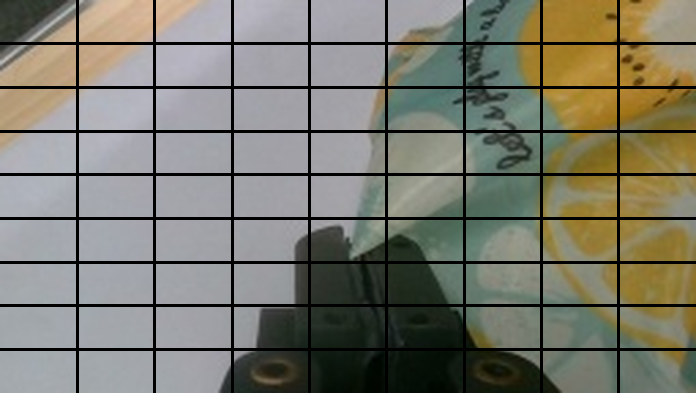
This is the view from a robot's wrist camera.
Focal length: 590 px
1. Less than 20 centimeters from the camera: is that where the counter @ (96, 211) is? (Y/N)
N.
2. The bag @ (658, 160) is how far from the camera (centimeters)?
13.0 centimeters.
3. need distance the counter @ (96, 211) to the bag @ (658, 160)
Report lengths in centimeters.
33.6 centimeters.
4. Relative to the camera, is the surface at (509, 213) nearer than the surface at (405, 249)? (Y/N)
N.
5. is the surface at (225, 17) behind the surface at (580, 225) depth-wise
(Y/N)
Y.
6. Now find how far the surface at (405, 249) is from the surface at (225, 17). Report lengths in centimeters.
37.0 centimeters.
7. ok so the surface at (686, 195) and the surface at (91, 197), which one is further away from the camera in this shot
The surface at (91, 197).
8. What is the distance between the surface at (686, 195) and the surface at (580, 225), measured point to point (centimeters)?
2.5 centimeters.
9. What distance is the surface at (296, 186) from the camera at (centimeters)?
38.5 centimeters.
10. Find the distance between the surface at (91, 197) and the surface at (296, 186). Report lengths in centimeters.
13.5 centimeters.
